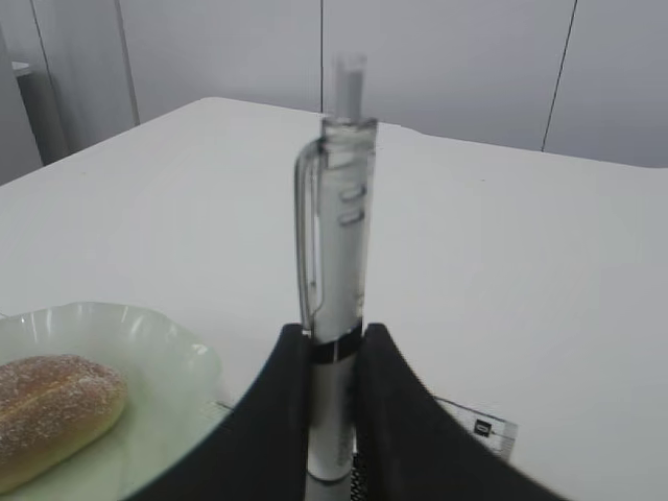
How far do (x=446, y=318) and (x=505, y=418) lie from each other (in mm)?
105

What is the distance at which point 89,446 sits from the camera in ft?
1.09

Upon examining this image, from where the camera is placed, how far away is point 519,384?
380 mm

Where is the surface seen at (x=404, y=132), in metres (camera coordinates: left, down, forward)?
(-0.111, -0.160, 0.829)

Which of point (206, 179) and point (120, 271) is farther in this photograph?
point (206, 179)

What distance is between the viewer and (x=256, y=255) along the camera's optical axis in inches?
20.76

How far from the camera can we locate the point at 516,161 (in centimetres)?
72.8

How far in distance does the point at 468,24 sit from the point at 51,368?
2.397 feet

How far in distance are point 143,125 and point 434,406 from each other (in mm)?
868

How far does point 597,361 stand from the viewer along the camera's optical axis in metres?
0.40

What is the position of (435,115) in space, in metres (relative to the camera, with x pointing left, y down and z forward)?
(-0.171, -0.198, 0.881)

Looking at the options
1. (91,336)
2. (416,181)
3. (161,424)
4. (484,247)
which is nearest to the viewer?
(161,424)

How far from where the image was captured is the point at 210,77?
1007 millimetres

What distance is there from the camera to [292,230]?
0.57 meters

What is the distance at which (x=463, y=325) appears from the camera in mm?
435

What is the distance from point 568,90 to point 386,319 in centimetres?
54.4

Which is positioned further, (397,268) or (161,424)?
(397,268)
